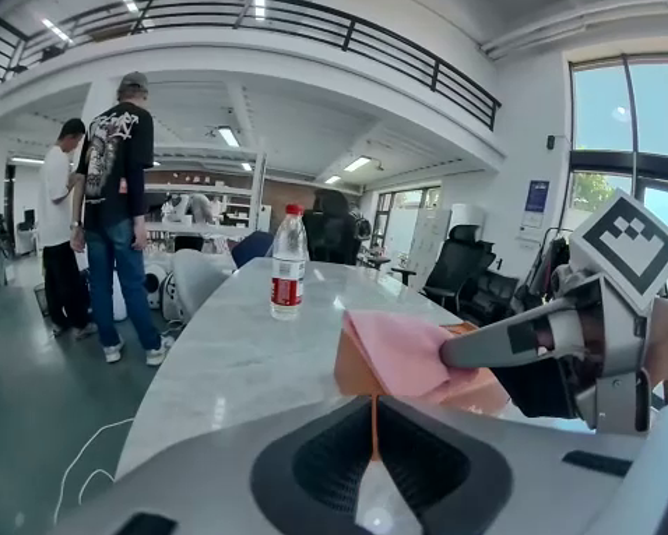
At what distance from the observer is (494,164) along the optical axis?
101.82 inches

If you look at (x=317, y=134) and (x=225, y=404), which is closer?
(x=225, y=404)

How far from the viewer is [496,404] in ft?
0.63

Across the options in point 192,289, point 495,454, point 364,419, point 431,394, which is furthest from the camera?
point 192,289

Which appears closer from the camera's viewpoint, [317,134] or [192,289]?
[192,289]

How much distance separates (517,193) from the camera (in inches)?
91.65

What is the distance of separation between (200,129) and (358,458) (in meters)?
4.94

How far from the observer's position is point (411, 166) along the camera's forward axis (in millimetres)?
4310

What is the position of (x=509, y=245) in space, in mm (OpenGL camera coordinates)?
(2493, 398, -2430)

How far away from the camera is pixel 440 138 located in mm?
2424

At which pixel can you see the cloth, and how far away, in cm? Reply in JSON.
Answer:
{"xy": [393, 352], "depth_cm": 15.6}

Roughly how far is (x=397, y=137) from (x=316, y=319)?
3.77 m

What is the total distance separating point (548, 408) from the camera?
0.302 ft

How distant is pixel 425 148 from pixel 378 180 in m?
2.27

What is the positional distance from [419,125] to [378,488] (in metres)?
3.07

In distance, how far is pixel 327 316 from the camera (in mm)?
466

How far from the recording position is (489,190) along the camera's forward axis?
2803mm

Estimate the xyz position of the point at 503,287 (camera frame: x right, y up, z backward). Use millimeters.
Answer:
(2272, -212, -2285)
